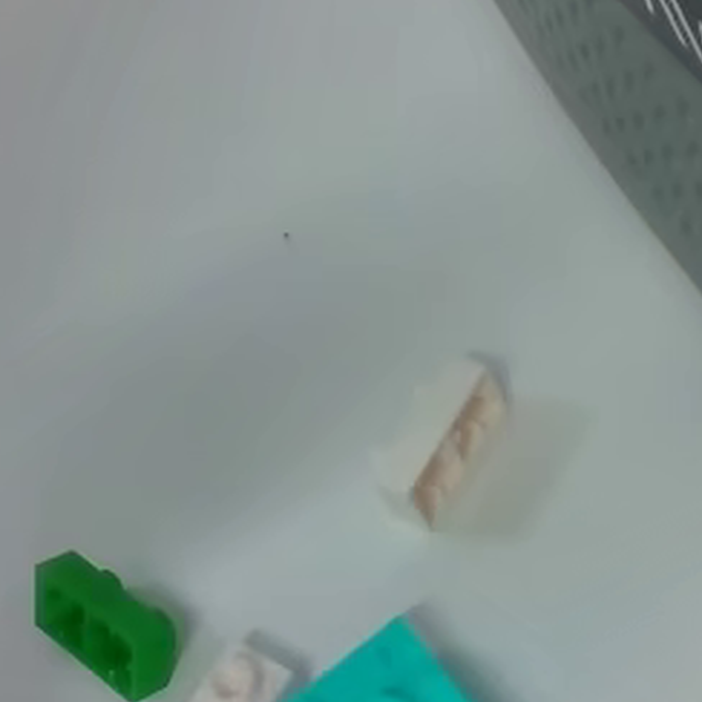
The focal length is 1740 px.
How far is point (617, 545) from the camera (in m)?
0.328
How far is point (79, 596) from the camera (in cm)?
34.3
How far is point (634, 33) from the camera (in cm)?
27.6
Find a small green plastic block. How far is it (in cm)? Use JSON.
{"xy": [116, 634], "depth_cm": 34.3}
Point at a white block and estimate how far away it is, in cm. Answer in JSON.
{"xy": [456, 418], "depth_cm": 33.7}
